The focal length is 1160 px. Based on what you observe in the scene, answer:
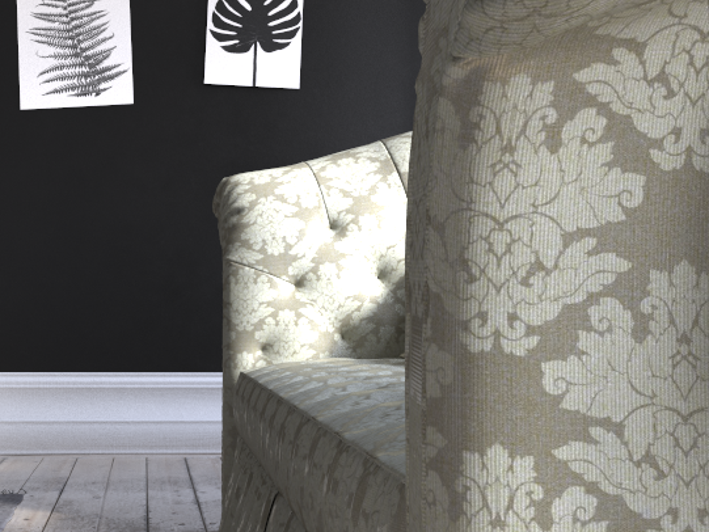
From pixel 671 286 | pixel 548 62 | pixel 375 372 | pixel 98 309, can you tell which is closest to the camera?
pixel 548 62

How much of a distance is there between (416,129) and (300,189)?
2.23 meters

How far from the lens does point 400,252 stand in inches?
118

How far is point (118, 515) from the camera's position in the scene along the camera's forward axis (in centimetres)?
320

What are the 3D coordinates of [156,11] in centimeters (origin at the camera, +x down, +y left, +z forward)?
(-107, 83, 480)

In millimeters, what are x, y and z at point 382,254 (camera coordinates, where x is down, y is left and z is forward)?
(-29, -69, 2995)

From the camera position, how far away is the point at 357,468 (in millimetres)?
1134

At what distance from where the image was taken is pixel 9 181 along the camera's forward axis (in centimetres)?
466

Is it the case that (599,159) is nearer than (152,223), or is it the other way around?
(599,159)

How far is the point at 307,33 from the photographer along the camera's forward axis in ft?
16.1

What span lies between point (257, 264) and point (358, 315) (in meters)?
0.29

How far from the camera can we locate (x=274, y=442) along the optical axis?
5.87 ft

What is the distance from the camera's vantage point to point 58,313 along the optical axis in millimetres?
4670

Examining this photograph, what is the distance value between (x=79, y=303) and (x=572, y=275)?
414 cm

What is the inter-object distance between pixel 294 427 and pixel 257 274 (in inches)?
52.9

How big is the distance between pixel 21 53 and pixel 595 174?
4309 mm

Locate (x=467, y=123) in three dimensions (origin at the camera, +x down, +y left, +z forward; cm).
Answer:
(-9, -7, 73)

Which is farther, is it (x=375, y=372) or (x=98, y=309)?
(x=98, y=309)

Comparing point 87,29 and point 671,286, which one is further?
point 87,29

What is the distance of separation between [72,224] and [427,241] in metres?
4.11

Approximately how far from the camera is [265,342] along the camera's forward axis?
2.92 meters

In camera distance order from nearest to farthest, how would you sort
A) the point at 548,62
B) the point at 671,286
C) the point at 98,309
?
1. the point at 548,62
2. the point at 671,286
3. the point at 98,309

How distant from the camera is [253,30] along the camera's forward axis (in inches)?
191
